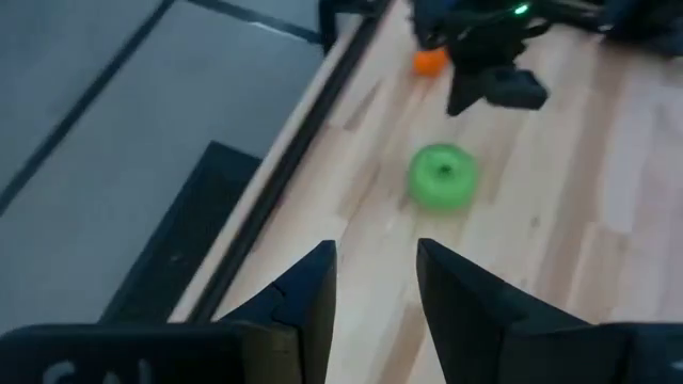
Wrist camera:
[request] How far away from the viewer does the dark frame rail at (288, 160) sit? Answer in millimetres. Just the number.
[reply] 457
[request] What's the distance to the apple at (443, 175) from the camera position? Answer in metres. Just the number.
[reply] 0.377
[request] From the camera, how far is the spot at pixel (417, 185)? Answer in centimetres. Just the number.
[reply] 38.6
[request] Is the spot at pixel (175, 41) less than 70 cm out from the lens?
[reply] no
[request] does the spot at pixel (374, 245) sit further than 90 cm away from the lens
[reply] no
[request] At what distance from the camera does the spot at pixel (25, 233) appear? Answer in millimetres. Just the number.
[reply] 1430
